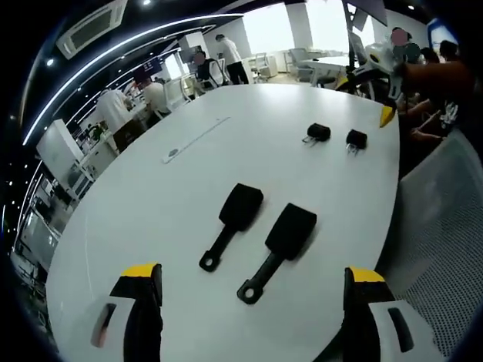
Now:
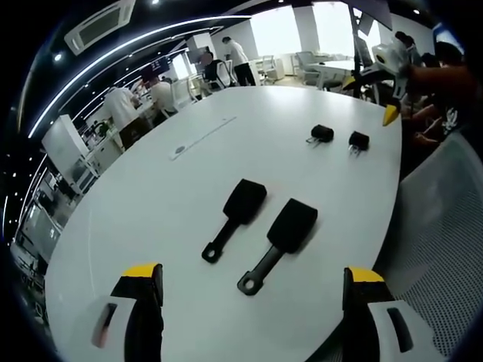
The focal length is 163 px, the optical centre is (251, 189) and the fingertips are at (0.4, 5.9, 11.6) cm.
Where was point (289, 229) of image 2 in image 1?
[288, 236]
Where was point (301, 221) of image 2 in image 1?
[300, 226]
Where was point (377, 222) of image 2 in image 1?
[377, 223]
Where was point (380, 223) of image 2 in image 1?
[379, 224]
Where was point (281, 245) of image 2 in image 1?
[280, 252]
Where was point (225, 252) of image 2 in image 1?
[223, 260]
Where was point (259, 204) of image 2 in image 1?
[256, 209]
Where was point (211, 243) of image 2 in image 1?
[208, 251]
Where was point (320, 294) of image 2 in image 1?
[321, 299]
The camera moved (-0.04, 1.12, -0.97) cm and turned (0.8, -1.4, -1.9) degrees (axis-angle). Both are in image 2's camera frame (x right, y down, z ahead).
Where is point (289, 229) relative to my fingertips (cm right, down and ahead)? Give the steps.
Same point in image 1: (288, 236)
Lens distortion: small
Without the rotation = (288, 236) rotated by (-0.8, 1.4, 1.9) degrees = (291, 240)
Disparity in y = 240 - 229 = 11 px
Pixels from centre = 240 - 189 = 51 px
Depth = (focal length * move down - pixels from centre * move ahead) / disparity = (163 * 1.12 - 51 * (-0.97)) / 11 = (182.56 - (-49.47)) / 11 = 232.03 / 11 = 21.1 cm
Right of the camera ≈ 5.1 cm
Down from the camera ≈ 5.4 cm
Offset = (right, down, depth) - fingertips = (5.1, 5.4, 21.1) - (0.4, 5.9, 11.6) = (4.7, -0.5, 9.5) cm
Between the fingers? no
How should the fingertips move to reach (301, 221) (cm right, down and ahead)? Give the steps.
Same point in image 1: (300, 226)
Lens distortion: small
Without the rotation = (300, 226) rotated by (-0.8, 1.4, 1.9) degrees = (303, 230)
Disparity in y = 230 - 221 = 9 px, too small to triangulate
Estimated depth ≈ 21.9 cm
Right of the camera ≈ 7.0 cm
Down from the camera ≈ 4.5 cm
Offset = (right, down, depth) - fingertips = (7.0, 4.5, 21.9) - (0.4, 5.9, 11.6) = (6.6, -1.4, 10.3) cm
Between the fingers? no
